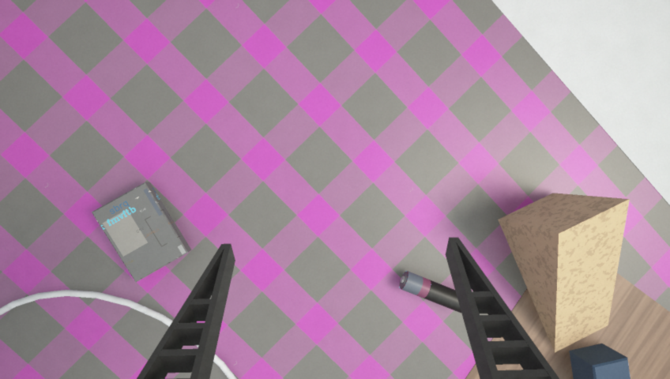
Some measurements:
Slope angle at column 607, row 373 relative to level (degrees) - 0 degrees
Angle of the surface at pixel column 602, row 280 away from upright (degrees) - 57 degrees
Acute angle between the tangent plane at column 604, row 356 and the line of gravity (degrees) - 0 degrees
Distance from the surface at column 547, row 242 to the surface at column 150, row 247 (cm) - 25.9 cm
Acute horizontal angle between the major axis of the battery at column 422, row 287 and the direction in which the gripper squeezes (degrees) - 24 degrees
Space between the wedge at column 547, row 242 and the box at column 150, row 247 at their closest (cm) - 22.7 cm
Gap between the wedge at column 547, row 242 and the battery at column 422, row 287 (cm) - 4.7 cm
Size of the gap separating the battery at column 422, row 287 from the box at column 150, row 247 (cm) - 15.2 cm
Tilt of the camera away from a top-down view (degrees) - 6 degrees
